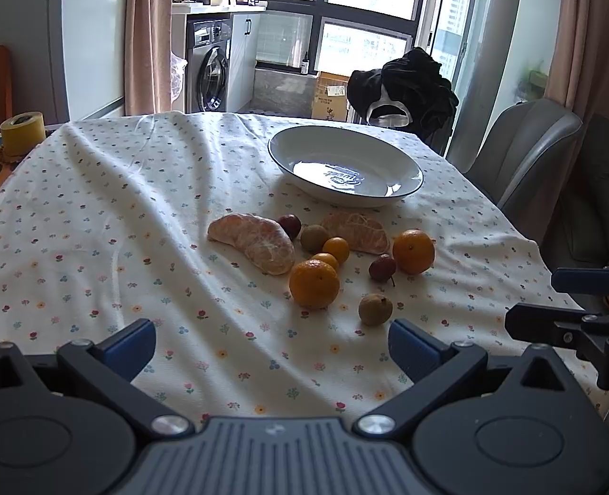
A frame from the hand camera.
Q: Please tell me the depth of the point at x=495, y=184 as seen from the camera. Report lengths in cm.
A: It's about 122.8cm away.
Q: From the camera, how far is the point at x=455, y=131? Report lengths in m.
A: I'd estimate 1.387m.
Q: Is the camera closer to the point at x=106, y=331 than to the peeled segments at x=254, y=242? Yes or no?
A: Yes
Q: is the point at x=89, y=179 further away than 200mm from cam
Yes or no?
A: Yes
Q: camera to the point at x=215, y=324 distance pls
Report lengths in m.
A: 0.258m or so.
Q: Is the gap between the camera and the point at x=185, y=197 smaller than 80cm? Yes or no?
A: Yes
